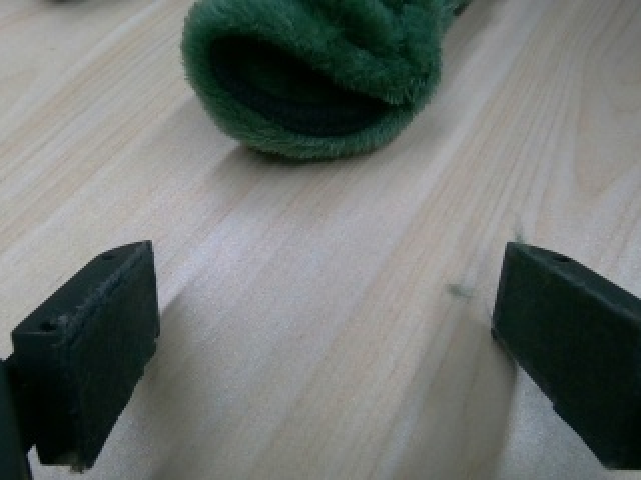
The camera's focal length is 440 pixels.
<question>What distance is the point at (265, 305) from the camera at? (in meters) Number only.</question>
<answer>0.106</answer>
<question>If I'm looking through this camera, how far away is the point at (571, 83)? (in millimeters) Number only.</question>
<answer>149</answer>
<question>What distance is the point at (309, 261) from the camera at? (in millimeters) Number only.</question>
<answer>112</answer>
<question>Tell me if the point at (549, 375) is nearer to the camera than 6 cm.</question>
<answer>no</answer>
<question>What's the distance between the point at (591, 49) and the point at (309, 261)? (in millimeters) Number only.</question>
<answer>129</answer>
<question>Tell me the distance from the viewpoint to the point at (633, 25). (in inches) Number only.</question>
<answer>6.5</answer>
